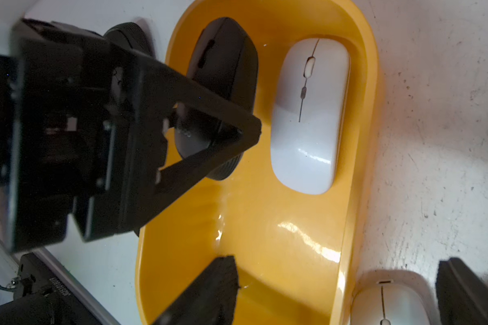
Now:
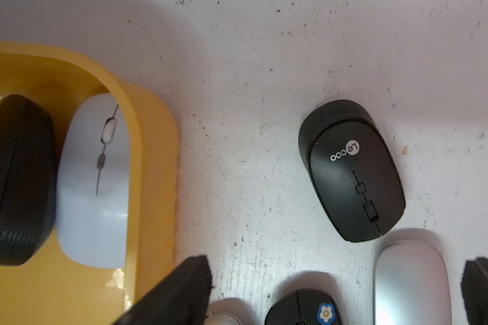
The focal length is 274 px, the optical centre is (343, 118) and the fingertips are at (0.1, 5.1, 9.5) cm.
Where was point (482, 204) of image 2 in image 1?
out of view
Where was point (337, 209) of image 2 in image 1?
out of view
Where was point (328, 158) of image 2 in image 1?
out of view
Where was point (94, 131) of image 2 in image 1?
[300, 66]
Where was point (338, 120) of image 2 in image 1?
out of view
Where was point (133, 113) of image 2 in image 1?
[373, 45]
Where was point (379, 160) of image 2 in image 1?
out of view
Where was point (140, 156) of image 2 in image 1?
[373, 94]
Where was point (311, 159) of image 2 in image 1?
out of view
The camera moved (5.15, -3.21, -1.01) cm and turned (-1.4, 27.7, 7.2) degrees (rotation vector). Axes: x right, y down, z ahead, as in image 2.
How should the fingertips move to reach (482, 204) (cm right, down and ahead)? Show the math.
In image 1: out of view, so can't triangulate
Depth by eye ~ 22.4 cm
Right of the camera ~ 11.4 cm
Down from the camera ~ 6.6 cm
From the fingertips = (right, down, depth) - fingertips = (11.4, 6.6, 22.4) - (0.1, 5.1, 9.5) = (11.3, 1.5, 12.9) cm
Is that point where the fingertips would close? no
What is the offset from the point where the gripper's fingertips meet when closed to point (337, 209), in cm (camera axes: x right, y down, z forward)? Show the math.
In image 1: out of view, so can't triangulate
Depth by eye ~ 18.8 cm
Right of the camera ~ -0.4 cm
Down from the camera ~ 5.8 cm
From the fingertips = (right, down, depth) - fingertips = (-0.4, 5.8, 18.8) - (0.1, 5.1, 9.5) = (-0.5, 0.7, 9.3) cm
Is that point where the fingertips would close? no
